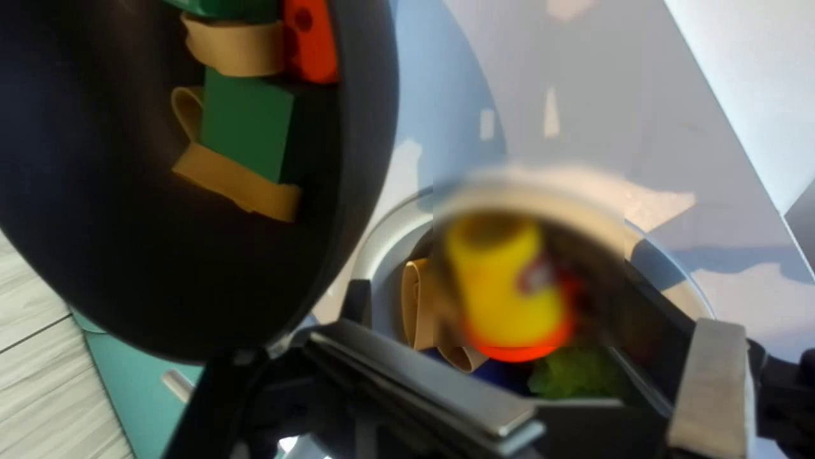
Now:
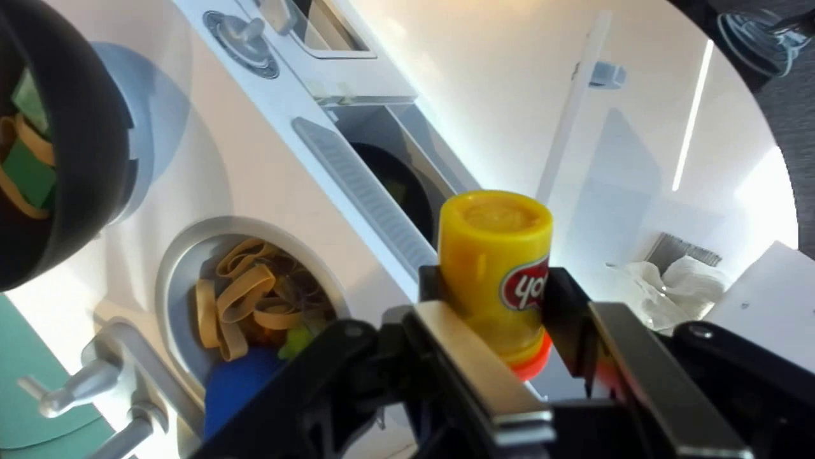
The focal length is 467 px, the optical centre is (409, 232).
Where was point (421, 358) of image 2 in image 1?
on the gripper
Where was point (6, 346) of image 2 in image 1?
hidden
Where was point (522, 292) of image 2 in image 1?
moved
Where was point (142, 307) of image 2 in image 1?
hidden
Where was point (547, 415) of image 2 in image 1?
on the gripper
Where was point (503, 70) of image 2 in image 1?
out of view
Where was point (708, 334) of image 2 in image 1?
on the gripper
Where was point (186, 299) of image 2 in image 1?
[388, 283]
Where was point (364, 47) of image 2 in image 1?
out of view
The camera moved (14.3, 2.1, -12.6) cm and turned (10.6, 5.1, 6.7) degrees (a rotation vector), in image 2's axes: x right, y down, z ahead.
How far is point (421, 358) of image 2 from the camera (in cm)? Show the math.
In image 1: it moves with the camera, so can't triangulate
Depth ≈ 10.7 cm
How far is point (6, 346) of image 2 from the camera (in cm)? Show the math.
In image 1: hidden, so can't triangulate
Depth ≈ 116.6 cm
